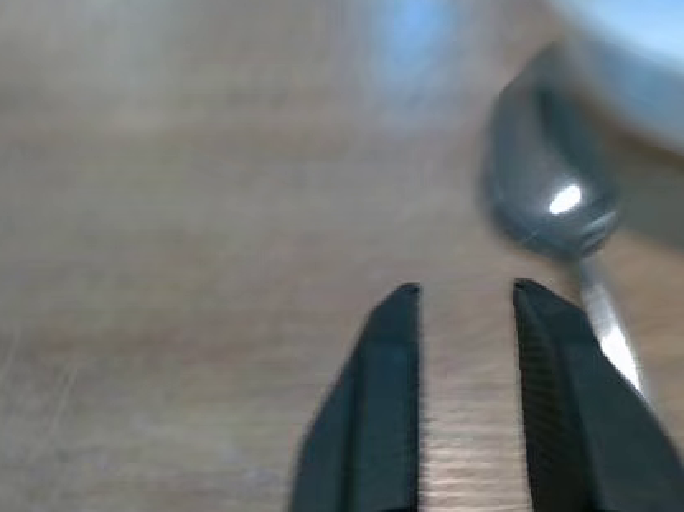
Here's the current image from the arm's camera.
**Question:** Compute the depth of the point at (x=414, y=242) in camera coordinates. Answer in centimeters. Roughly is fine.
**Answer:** 19

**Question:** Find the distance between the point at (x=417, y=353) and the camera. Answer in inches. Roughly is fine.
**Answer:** 3

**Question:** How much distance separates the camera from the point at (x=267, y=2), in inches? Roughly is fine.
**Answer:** 11

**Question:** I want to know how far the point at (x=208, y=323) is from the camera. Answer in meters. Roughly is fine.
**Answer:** 0.18

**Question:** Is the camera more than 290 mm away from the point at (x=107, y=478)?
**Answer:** no

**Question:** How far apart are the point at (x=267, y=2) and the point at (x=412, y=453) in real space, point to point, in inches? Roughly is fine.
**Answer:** 10

